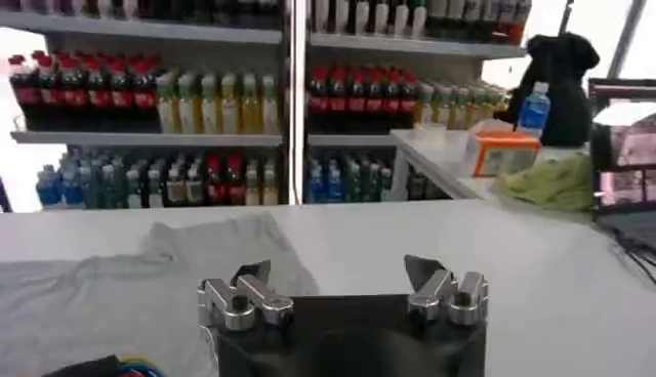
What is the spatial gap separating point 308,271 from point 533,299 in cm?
26.8

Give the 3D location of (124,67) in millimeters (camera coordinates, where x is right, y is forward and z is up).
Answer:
(-717, 1159, 440)

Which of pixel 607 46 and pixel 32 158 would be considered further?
pixel 607 46

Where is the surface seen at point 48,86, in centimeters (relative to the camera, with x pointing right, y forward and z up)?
(-92.7, 109.6, 35.3)

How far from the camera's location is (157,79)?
3.805 feet

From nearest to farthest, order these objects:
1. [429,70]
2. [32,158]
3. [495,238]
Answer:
[495,238] < [32,158] < [429,70]

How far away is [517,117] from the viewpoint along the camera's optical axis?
115.6 centimetres

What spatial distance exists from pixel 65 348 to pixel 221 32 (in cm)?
106.5

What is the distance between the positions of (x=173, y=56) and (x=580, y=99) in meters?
1.532

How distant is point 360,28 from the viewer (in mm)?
1226

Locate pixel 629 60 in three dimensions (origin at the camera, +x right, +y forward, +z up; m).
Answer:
(1.803, 2.035, 0.810)

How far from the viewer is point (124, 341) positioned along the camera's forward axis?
30.3cm

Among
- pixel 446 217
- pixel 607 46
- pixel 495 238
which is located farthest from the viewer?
pixel 607 46

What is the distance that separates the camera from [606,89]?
1.932ft

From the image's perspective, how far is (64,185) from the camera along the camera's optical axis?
47.12 inches

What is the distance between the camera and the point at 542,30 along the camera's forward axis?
5.885ft

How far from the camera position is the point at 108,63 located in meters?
1.189

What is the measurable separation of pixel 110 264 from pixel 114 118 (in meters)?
0.990

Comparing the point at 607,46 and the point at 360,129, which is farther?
the point at 607,46

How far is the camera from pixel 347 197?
1.414 m

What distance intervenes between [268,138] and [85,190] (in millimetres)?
687

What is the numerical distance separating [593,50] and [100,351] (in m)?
1.553

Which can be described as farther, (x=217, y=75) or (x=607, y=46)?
(x=607, y=46)
